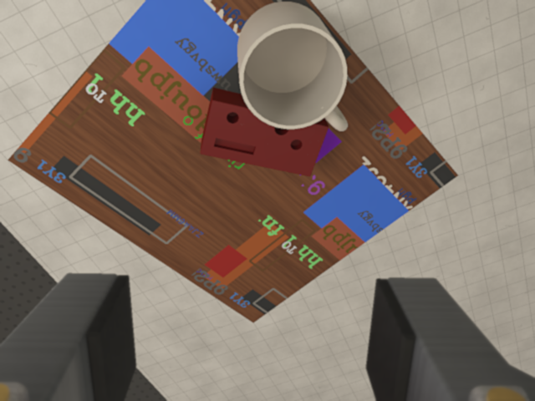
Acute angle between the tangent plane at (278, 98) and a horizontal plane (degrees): 90
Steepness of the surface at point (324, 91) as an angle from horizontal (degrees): 90
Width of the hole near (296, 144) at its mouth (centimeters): 1.2
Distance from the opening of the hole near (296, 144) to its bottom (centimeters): 1.0
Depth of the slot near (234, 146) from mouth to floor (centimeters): 0.6
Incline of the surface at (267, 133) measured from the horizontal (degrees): 0
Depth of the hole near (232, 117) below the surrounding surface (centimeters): 1.7
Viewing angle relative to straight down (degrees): 34
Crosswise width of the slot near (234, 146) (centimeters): 1.0
